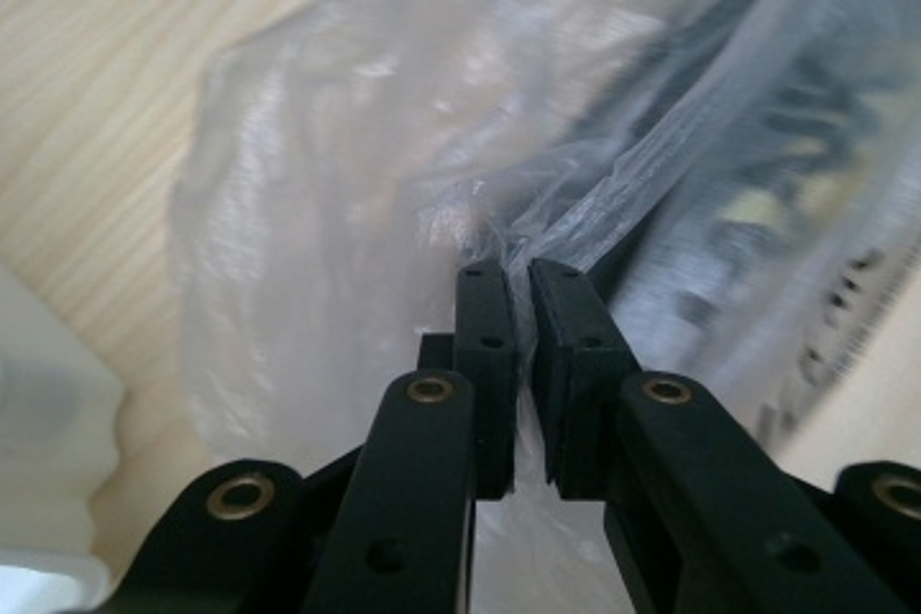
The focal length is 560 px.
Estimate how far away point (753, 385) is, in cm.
17.3
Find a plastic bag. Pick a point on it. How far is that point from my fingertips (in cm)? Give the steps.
Where the fingertips would meet: pixel (525, 344), depth ≈ 11.4 cm
Plastic bag: pixel (431, 134), depth ≈ 19.1 cm
Forward = object depth − fingertip depth = 19.1 − 11.4 = 7.7 cm
Right of the fingertips ≈ -2.6 cm
Down from the fingertips ≈ -6.7 cm
Distance = √(forward² + right² + down²) = √(7.7² + (-2.6)² + (-6.7)²) = 10.5 cm
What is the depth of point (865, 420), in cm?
17.4
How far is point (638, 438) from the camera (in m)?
0.067
